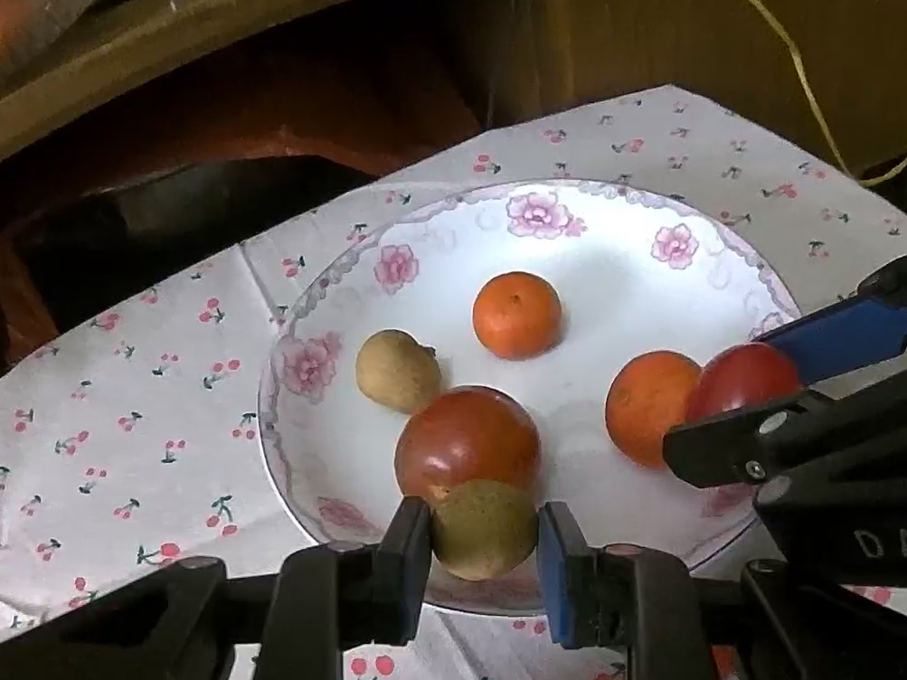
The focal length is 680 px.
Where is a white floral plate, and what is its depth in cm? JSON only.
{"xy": [571, 239], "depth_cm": 27.0}
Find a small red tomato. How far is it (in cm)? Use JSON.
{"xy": [742, 379], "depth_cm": 16.5}
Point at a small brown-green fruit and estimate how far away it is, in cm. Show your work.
Pixel: (485, 533)
Edge pixels: (476, 480), (492, 578)
Size in the image = √((492 − 476)² + (578 − 480)²) = 99 px
Real size ≈ 2.3 cm
Distance = focal length × real size ÷ size in the image = 680 × 2.3 ÷ 99 = 15.8 cm
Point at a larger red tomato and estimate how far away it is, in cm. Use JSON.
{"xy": [467, 442], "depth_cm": 18.1}
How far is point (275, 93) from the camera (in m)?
0.365
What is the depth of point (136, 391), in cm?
27.2
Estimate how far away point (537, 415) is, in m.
0.229
